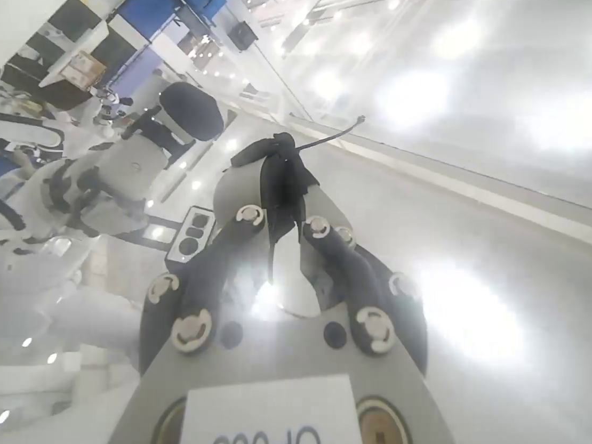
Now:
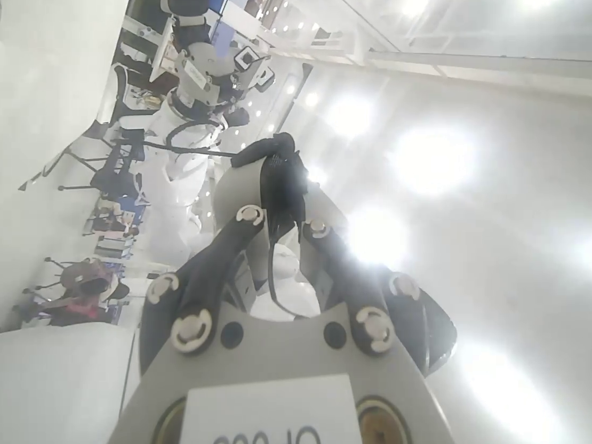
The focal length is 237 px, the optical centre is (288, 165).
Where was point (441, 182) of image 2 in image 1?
hidden
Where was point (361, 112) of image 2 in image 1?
hidden
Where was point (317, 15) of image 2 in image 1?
[248, 73]
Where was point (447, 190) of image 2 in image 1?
hidden
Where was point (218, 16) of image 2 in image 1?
[147, 42]
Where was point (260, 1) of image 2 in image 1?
[195, 43]
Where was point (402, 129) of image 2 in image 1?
hidden
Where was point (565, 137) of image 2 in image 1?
[418, 210]
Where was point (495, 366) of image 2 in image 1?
hidden
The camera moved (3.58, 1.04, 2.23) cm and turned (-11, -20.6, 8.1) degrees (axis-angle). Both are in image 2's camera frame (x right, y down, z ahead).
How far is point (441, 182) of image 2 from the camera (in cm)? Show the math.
Same point in image 1: hidden, so can't triangulate
Estimated depth ≈ 403.0 cm
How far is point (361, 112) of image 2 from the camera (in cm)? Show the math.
Same point in image 1: hidden, so can't triangulate
Estimated depth ≈ 534.5 cm
